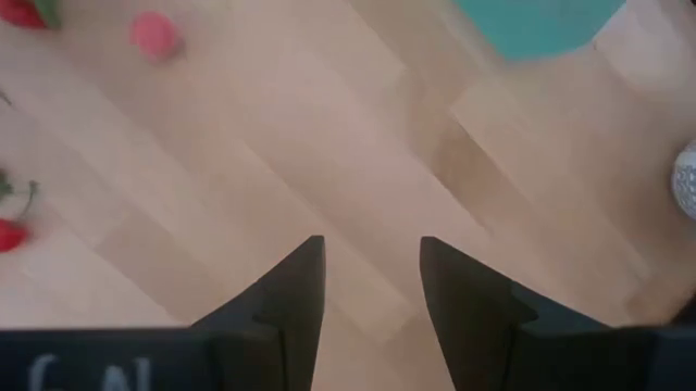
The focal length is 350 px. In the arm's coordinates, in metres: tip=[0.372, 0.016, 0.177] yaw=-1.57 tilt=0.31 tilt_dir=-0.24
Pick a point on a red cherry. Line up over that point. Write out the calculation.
Red cherry: pixel (13, 231)
Going straight down, the gripper lands at: (344, 206)
Gap right in the image: about -0.243 m
Gap up in the image: about -0.016 m
Image right, in the arm's axes = (cos(yaw), sin(yaw)) = (cos(-1.57), sin(-1.57)) = (0.001, -1.000)
Image up, in the arm's axes = (-sin(yaw), cos(yaw)) = (1.000, 0.001)
Move = gap right * image right + gap up * image up = -0.243 * (0.001, -1.000) + (-0.016) * (1.000, 0.001) = (-0.016, 0.243) m
Target = tip + move = (0.372, 0.016) + (-0.016, 0.243) = (0.356, 0.259) m
Distance to move = sqrt((-0.016)^2 + 0.243^2) = 0.244 m
Lined up before moving (within 0.02 m)? 0.244 >= 0.02, so no
